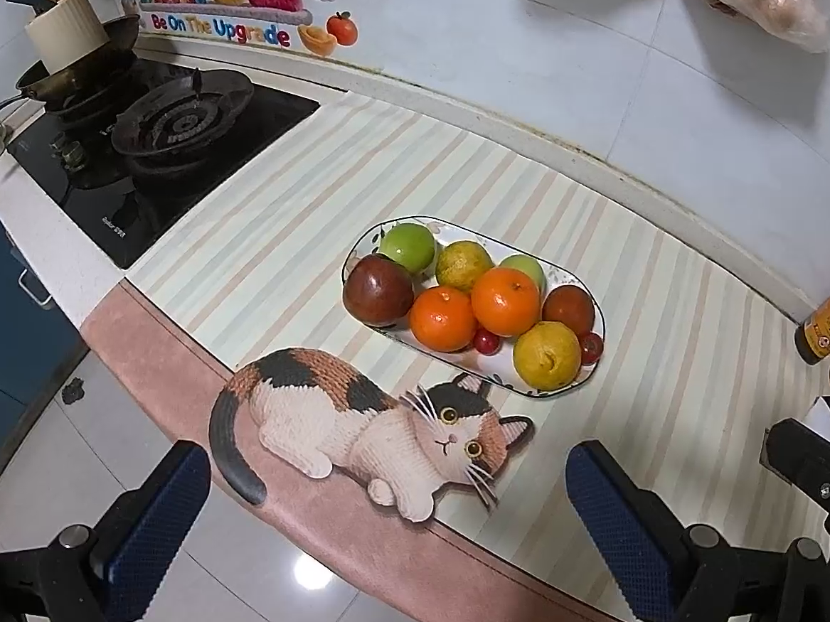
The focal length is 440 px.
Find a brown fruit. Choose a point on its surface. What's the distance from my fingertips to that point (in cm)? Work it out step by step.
Where the fingertips would meet: pixel (384, 430), depth ≈ 13.1 cm
Brown fruit: pixel (376, 290), depth ≈ 37.5 cm
Ahead = object depth - fingertip depth = 37.5 - 13.1 = 24.4 cm
Right of the fingertips ≈ -0.8 cm
Down from the fingertips ≈ -5.7 cm
Total distance = √(ahead² + right² + down²) = √(24.4² + (-0.8)² + (-5.7)²) = 25.1 cm
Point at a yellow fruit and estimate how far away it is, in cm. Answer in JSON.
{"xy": [546, 354], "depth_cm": 35.1}
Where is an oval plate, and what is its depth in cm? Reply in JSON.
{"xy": [495, 367], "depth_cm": 40.7}
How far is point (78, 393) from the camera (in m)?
1.20
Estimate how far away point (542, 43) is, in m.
0.44
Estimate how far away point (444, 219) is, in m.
0.52
